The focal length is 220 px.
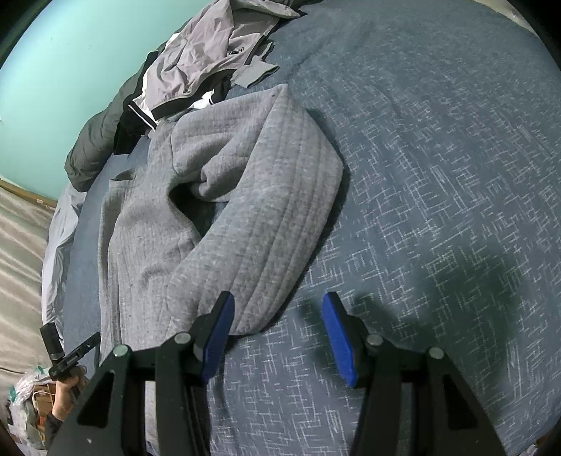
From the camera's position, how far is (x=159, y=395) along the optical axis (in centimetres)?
4.2

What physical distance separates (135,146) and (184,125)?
537 millimetres

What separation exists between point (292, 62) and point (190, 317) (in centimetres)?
41.9

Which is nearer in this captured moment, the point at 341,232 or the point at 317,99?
the point at 341,232

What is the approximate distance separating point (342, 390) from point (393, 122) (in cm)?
23.7

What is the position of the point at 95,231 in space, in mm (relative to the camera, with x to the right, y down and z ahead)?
(-643, 2, 555)

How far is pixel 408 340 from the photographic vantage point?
11.0cm

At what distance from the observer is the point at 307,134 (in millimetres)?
183

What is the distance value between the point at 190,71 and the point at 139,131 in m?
0.234

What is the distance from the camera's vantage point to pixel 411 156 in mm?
157

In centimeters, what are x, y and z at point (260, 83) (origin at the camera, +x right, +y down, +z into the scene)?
(-3.6, -26.6, 33.5)

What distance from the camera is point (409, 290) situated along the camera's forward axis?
0.407ft

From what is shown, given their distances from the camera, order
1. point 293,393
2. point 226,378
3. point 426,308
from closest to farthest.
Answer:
1. point 426,308
2. point 293,393
3. point 226,378

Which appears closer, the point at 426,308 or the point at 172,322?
the point at 426,308

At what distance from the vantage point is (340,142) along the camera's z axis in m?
0.204

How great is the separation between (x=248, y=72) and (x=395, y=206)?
15.87 inches

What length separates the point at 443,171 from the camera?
136 millimetres

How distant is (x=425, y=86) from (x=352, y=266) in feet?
0.743

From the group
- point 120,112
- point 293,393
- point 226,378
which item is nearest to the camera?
point 293,393

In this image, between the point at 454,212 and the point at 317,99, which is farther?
the point at 317,99

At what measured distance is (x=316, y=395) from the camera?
0.124 meters

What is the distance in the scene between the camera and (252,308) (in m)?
0.155

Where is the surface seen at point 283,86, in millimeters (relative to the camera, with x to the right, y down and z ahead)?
(3, -149, 195)
